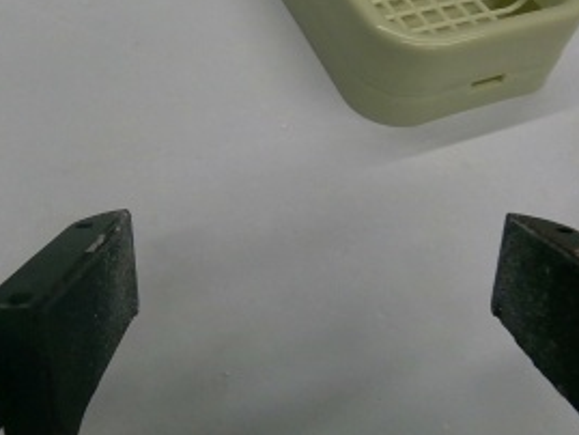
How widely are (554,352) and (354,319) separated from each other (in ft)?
0.188

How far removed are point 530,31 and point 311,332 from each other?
0.116 m

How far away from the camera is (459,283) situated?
0.137 meters

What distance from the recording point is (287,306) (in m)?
0.129

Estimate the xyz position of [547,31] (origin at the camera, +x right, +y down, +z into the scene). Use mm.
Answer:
(83, -60, 152)

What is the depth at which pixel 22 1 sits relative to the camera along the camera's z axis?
0.597 ft

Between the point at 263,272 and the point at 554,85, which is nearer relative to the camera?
the point at 263,272

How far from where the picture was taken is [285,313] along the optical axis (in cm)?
12.8

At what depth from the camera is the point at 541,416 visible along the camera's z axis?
12.1 cm

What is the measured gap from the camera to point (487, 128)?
16.7 centimetres

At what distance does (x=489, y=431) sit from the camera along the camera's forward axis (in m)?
0.118

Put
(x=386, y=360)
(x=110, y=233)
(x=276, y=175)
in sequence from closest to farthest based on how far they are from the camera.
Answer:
(x=110, y=233)
(x=386, y=360)
(x=276, y=175)

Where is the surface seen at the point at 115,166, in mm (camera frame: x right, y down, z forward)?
(-56, -16, 147)

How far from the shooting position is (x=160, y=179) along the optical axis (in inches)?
5.75

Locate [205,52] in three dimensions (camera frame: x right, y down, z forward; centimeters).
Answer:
(-3.2, -6.3, 17.5)

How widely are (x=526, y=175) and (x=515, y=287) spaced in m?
0.086

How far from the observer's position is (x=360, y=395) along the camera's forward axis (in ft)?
0.393

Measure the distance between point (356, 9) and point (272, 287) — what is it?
90 mm

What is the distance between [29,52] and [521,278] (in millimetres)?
178

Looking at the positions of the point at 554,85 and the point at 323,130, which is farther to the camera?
the point at 554,85

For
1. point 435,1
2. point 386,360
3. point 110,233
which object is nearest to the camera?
point 110,233
